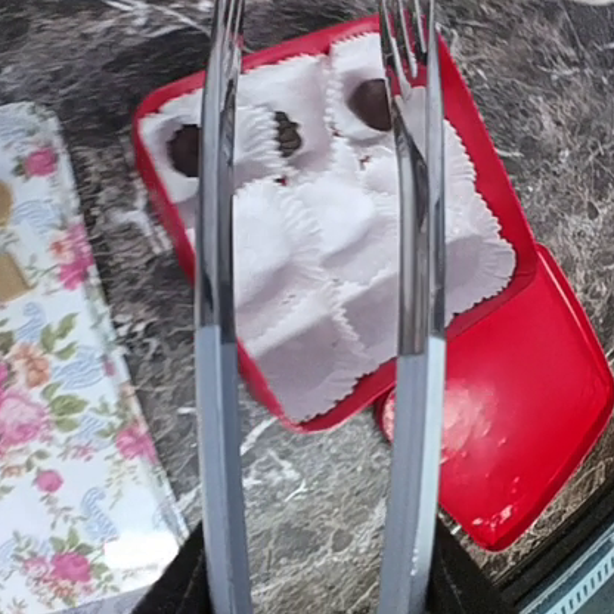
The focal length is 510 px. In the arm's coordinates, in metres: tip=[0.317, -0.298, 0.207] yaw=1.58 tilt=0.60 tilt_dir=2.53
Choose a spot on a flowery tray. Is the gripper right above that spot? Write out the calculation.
Flowery tray: pixel (16, 434)
Where the gripper would land: (320, 536)
Error right in the picture ≈ -0.099 m
Error up in the picture ≈ -0.024 m (measured in the arm's xy plane; from this camera angle, the point appears above the landing spot)
Picture right, in the arm's axes = (cos(yaw), sin(yaw)) = (cos(1.58), sin(1.58)) = (-0.009, 1.000)
Picture up, in the arm's axes = (-sin(yaw), cos(yaw)) = (-1.000, -0.009)
Move = error right × picture right + error up × picture up = -0.099 × (-0.009, 1.000) + (-0.024) × (-1.000, -0.009) = (0.025, -0.099) m
New position = tip + move = (0.317, -0.298) + (0.025, -0.099) = (0.342, -0.397) m
Distance to move = √(0.025² + (-0.099)²) = 0.102 m
Lined up (within 0.02 m)? 0.102 ≥ 0.02, so no
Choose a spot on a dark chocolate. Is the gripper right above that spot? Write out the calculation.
Dark chocolate: pixel (368, 102)
Where the gripper would land: (320, 536)
Error right in the picture ≈ 0.104 m
Error up in the picture ≈ 0.165 m
Picture right, in the arm's axes = (cos(yaw), sin(yaw)) = (cos(1.58), sin(1.58)) = (-0.009, 1.000)
Picture up, in the arm's axes = (-sin(yaw), cos(yaw)) = (-1.000, -0.009)
Move = error right × picture right + error up × picture up = 0.104 × (-0.009, 1.000) + 0.165 × (-1.000, -0.009) = (-0.166, 0.103) m
New position = tip + move = (0.317, -0.298) + (-0.166, 0.103) = (0.151, -0.195) m
Distance to move = √((-0.166)² + 0.103²) = 0.195 m
Lined up (within 0.02 m)? 0.195 ≥ 0.02, so no
